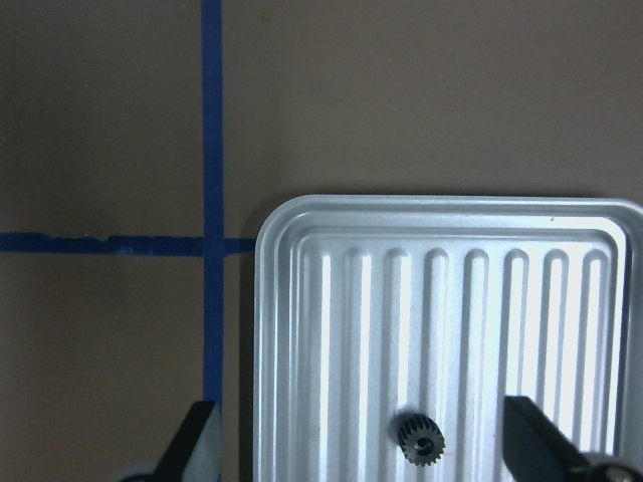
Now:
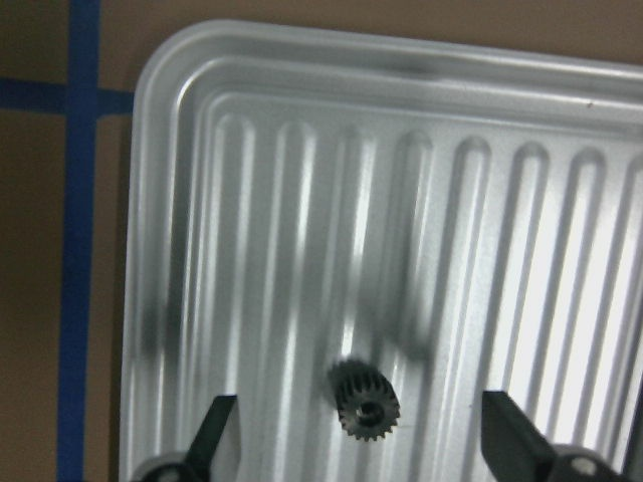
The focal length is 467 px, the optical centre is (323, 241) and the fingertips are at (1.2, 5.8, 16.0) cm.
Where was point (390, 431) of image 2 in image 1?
[439, 458]
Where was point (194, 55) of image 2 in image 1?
[289, 214]
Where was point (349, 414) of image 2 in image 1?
[409, 447]
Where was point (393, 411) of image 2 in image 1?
[440, 443]
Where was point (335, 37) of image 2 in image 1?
[379, 197]
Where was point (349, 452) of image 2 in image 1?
[410, 475]
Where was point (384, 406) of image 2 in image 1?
[433, 440]
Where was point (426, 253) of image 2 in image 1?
[451, 329]
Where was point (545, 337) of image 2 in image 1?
[541, 381]
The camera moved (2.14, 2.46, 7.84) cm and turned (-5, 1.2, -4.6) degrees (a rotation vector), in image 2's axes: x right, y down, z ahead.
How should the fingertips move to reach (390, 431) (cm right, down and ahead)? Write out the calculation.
Match in image 1: (439, 458)
Lens distortion: small
With the camera's turn undone = (439, 458) rotated by (5, -1.2, 4.6) degrees = (409, 417)
Parallax in x = 409 − 390 = 19 px
Pixels from centre = 409 − 323 = 86 px
Depth = (focal length × move right − pixels from centre × move ahead) ÷ parallax = (467 × 2.14 − 86 × 7.84) ÷ 19 = (999.38 − 674.24) ÷ 19 = 325.14 ÷ 19 = 17.1 cm
Right of the camera = (x − centre x) × depth ÷ focal length = (390 − 323) × 17.1 ÷ 467 = 2.5 cm
Down from the camera = (y − centre y) × depth ÷ focal length = (431 − 241) × 17.1 ÷ 467 = 7.0 cm
Offset = (right, down, depth) − fingertips = (2.5, 7.0, 17.1) − (1.2, 5.8, 16.0) = (1.3, 1.2, 1.1) cm
Would the fingertips close on that exact spot? maybe
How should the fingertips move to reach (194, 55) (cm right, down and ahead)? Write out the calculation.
Match in image 1: (289, 214)
Lens distortion: small
With the camera's turn undone = (289, 214) rotated by (5, -1.2, 4.6) degrees = (283, 170)
Parallax in y = 170 − 55 = 115 px
Pixels from centre = 170 − 241 = -71 px
Depth = (focal length × move down − pixels from centre × move ahead) ÷ parallax = (467 × 2.46 − (-71) × 7.84) ÷ 115 = (1148.82 − (-556.64)) ÷ 115 = 1705.46 ÷ 115 = 14.8 cm
Right of the camera = (x − centre x) × depth ÷ focal length = (194 − 323) × 14.8 ÷ 467 = -4.1 cm
Down from the camera = (y − centre y) × depth ÷ focal length = (55 − 241) × 14.8 ÷ 467 = -5.9 cm
Offset = (right, down, depth) − fingertips = (-4.1, -5.9, 14.8) − (1.2, 5.8, 16.0) = (-5.3, -11.7, -1.2) cm
Would the fingertips close on that exact spot? no
